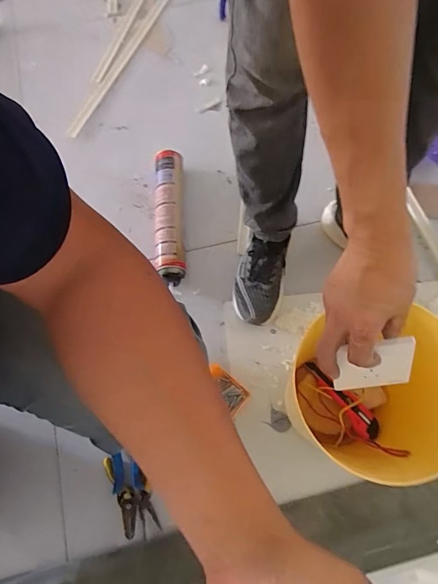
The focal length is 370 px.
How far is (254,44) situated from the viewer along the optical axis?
39.3cm

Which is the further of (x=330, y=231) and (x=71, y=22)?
(x=71, y=22)

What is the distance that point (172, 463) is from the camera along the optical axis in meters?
0.253

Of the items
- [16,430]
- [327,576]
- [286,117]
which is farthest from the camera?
[16,430]

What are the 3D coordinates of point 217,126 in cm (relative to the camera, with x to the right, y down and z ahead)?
(-0.3, -39.9, 92.7)

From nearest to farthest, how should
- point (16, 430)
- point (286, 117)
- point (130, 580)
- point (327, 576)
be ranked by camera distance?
point (327, 576), point (286, 117), point (130, 580), point (16, 430)

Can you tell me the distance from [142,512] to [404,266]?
587 mm

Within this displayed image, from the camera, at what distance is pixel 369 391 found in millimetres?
653

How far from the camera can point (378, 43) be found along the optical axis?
224mm

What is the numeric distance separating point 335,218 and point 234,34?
46.8 cm

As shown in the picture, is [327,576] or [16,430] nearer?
[327,576]

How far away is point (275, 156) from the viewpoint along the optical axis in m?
0.560

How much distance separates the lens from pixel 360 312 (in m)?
0.325

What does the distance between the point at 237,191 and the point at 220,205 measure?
0.173 feet

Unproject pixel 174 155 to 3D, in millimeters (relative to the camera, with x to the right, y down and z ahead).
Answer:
(-97, -296, 830)

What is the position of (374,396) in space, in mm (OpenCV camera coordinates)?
(275, 186, 646)

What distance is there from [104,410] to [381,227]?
10.35 inches

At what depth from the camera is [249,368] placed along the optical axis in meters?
0.731

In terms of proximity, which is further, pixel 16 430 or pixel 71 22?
pixel 71 22

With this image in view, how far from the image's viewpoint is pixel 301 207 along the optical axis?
36.36 inches

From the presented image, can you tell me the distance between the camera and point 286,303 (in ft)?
2.488

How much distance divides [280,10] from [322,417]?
0.567 meters

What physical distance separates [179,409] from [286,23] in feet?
1.173
